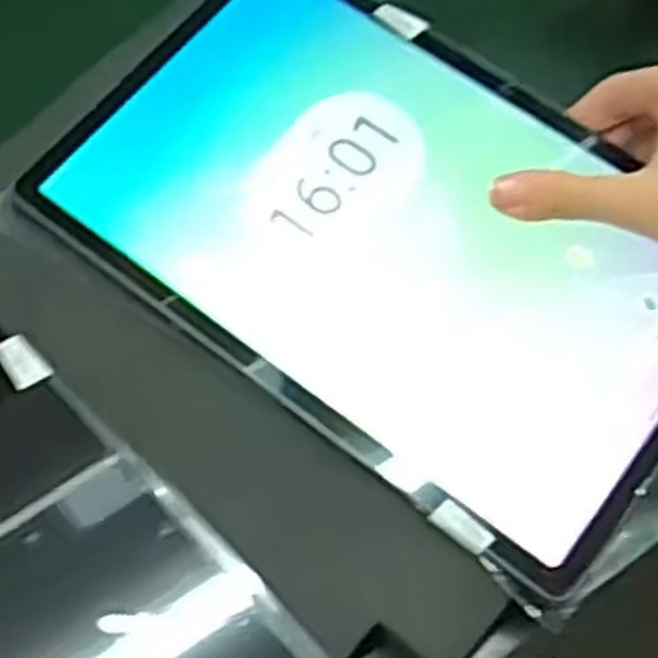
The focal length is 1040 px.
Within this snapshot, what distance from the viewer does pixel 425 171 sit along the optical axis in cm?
41.3

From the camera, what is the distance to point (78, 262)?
1.264ft

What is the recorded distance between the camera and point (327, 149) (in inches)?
16.40

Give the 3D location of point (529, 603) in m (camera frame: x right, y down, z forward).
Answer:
(0.065, 0.090, 0.344)

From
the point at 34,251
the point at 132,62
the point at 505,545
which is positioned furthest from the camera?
the point at 132,62

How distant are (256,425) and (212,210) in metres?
0.09

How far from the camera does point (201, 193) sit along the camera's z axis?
40.6cm

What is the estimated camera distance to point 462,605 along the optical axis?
350mm

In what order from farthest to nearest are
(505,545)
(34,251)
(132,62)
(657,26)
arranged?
(657,26) → (132,62) → (34,251) → (505,545)

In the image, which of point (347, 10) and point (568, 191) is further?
point (347, 10)

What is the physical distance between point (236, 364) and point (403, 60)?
0.15m

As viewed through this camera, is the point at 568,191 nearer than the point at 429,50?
Yes

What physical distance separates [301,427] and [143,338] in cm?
6.8

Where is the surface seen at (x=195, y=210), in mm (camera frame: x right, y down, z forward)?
(-53, -46, 404)

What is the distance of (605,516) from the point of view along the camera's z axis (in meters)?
0.35

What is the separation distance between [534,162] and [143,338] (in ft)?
0.55

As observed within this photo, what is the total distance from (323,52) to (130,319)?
140 mm

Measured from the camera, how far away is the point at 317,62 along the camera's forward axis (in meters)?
0.43

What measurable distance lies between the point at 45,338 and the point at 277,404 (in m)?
0.09

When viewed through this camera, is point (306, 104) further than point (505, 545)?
Yes

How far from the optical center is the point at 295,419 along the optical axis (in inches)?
14.60

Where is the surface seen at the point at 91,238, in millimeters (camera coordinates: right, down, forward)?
(-91, -35, 392)

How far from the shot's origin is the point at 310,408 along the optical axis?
36.9 centimetres
